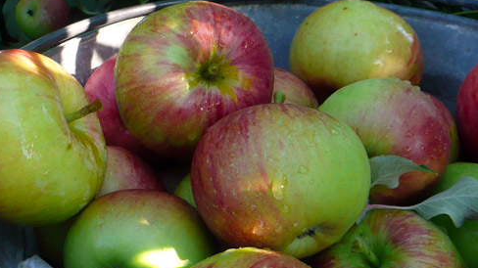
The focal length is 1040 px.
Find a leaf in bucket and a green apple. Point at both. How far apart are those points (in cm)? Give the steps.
Leaf in bucket: pixel (392, 169), depth ~ 48.3 cm
Green apple: pixel (22, 137), depth ~ 43.7 cm
Difference in the image plane ~ 16.4 cm
Depth difference = 48.3 - 43.7 = 4.6 cm
Straight-line distance = sqrt(difference in the image plane**2 + depth difference**2) = sqrt(16.4**2 + 4.6**2) = 17.0 cm
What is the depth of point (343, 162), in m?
0.45
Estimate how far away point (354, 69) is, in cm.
56.5
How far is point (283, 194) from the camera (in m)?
0.44
